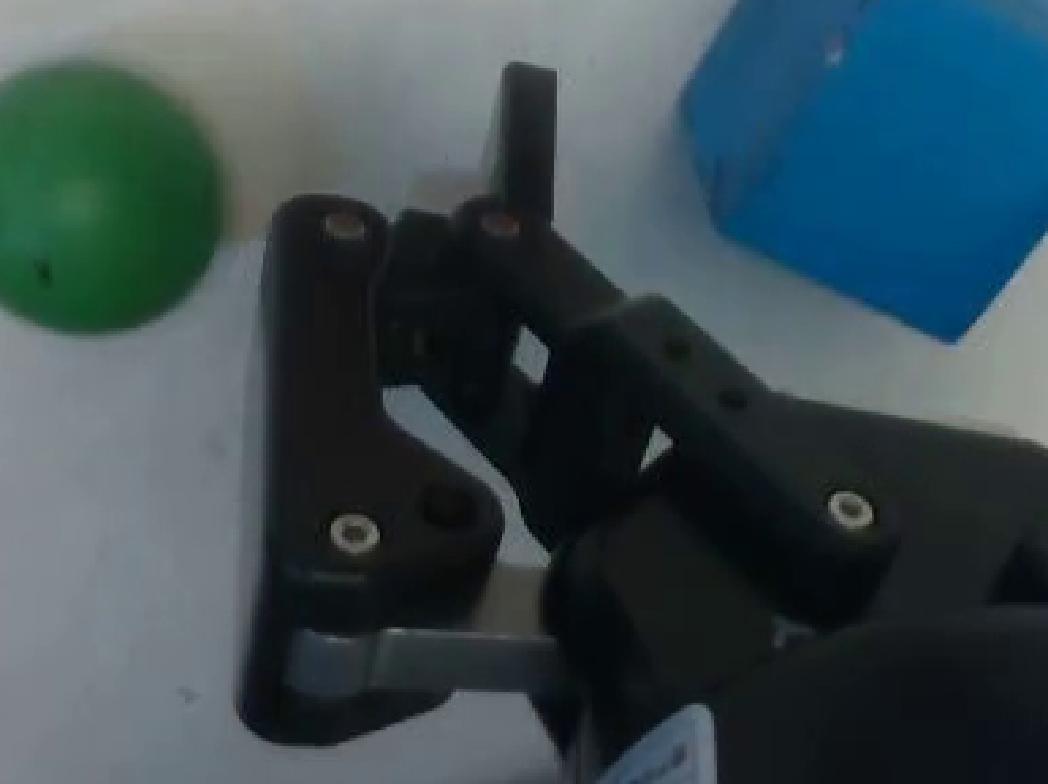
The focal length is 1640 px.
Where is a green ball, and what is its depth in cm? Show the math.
Pixel: (85, 196)
Opposite edges: (19, 72), (144, 322)
Size in pixels = √((144 - 19)² + (322 - 72)²) = 280 px
True size ≈ 4.3 cm
Distance = focal length × true size / size in pixels = 1640 × 4.3 / 280 = 25.2 cm
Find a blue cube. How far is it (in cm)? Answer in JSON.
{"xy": [910, 128], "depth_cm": 24.0}
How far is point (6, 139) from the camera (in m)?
0.252
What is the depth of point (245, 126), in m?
0.291
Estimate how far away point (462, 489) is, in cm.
15.1
